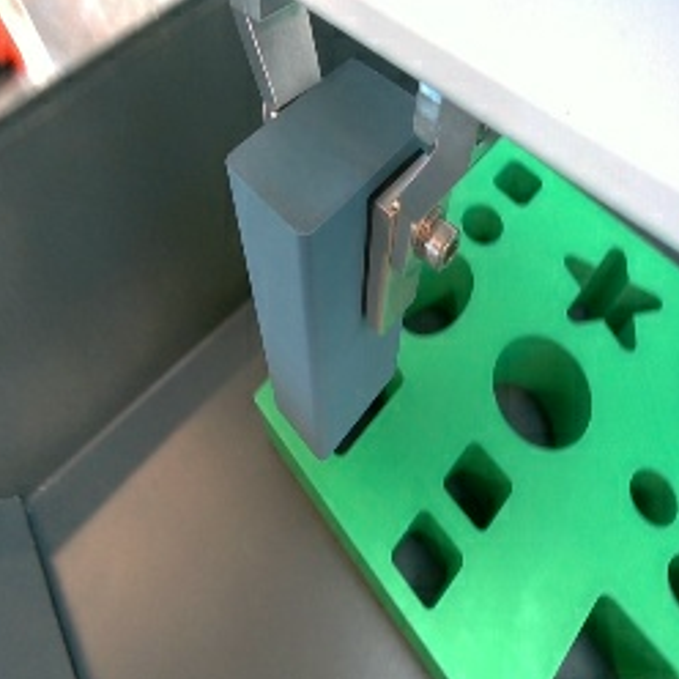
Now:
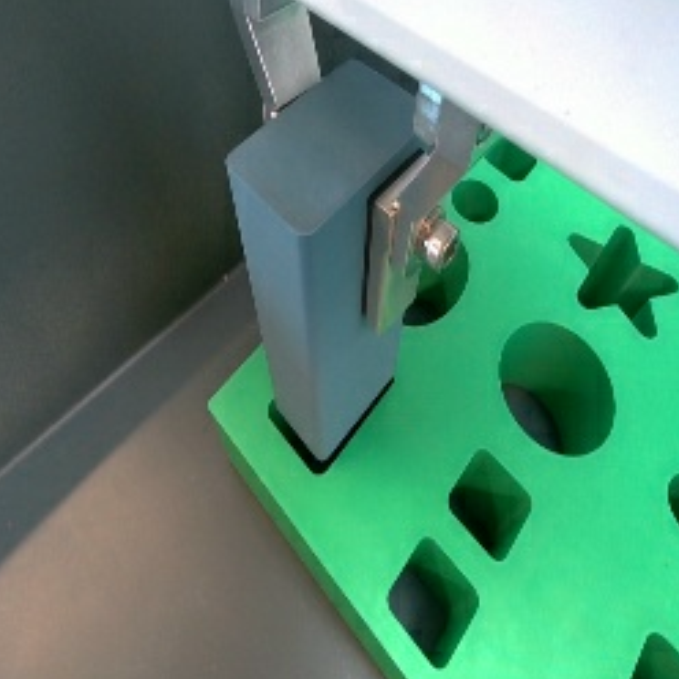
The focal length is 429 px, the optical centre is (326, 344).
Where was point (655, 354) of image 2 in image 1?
[632, 365]
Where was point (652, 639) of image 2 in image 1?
[603, 599]
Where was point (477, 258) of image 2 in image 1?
[481, 277]
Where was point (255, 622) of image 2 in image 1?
[289, 570]
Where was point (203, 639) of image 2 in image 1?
[248, 580]
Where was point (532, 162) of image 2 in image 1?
[537, 186]
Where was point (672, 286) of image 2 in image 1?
[655, 303]
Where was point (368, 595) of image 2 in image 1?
[376, 553]
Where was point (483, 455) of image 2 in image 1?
[475, 447]
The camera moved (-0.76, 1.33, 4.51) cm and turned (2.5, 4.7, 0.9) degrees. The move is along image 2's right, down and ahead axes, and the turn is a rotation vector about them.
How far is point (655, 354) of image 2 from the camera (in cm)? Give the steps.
Match in image 1: (632, 365)
Lens distortion: small
With the camera's turn undone = (632, 365) rotated by (-2.5, -4.7, -0.9) degrees = (583, 378)
Disparity in x = 583 - 655 = -72 px
Pixels from centre = 583 - 326 = 257 px
Depth = (focal length × move right - pixels from centre × move ahead) / disparity = (429 × (-0.76) - 257 × 4.51) / (-72) = (-326.04 - 1159.07) / (-72) = -1485.11 / (-72) = 20.6 cm
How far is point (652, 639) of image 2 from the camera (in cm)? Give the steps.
Match in image 1: (603, 599)
Lens distortion: small, but non-square pixels can throw off triangulation
Depth ≈ 16.1 cm
